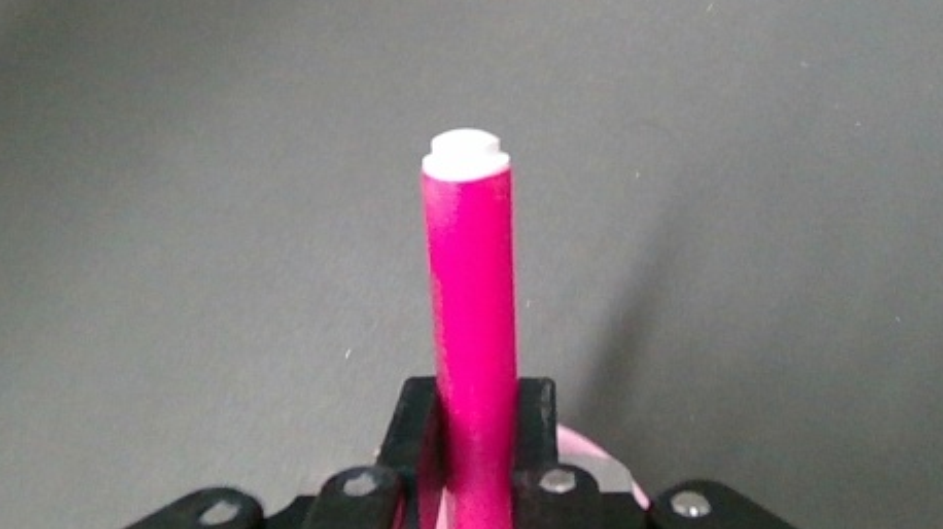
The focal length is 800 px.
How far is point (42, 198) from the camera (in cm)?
31.1
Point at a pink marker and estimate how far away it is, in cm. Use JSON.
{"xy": [468, 169], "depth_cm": 13.0}
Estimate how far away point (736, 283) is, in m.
0.291
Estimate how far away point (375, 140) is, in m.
0.314
